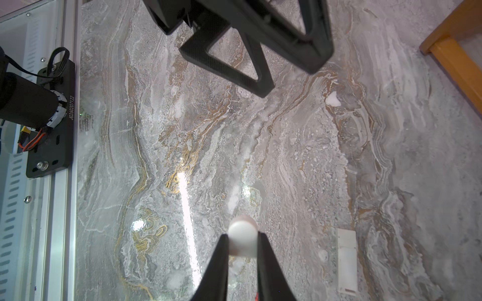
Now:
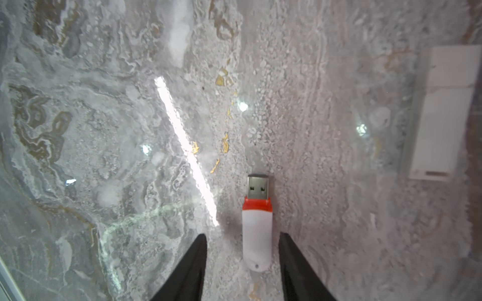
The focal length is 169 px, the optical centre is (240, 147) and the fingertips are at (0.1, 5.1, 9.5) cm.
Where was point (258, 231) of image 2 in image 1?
out of view
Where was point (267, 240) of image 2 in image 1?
out of view
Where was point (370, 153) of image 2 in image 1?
[321, 274]
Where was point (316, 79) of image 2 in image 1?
[293, 231]
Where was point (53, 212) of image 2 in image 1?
[133, 288]
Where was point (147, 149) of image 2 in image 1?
[205, 253]
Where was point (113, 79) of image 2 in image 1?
[197, 214]
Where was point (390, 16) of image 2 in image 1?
[321, 210]
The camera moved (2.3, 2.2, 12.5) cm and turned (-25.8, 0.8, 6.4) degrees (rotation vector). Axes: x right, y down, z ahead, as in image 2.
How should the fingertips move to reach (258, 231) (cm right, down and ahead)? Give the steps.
Match in image 1: out of view, so can't triangulate
Depth ≈ 9.7 cm
Right of the camera ≈ 1.0 cm
Down from the camera ≈ 4.4 cm
From the fingertips = (right, down, depth) - fingertips = (1.0, 4.4, 9.7) - (0.1, 5.1, 9.5) = (0.9, -0.7, 0.2) cm
If I closed now, would that point be between the fingertips? yes
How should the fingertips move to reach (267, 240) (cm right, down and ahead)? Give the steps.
Match in image 1: out of view, so can't triangulate
Depth ≈ 9.8 cm
Right of the camera ≈ 1.6 cm
Down from the camera ≈ 5.0 cm
From the fingertips = (right, down, depth) - fingertips = (1.6, 5.0, 9.8) - (0.1, 5.1, 9.5) = (1.5, -0.1, 0.3) cm
If I closed now, would that point be between the fingertips? yes
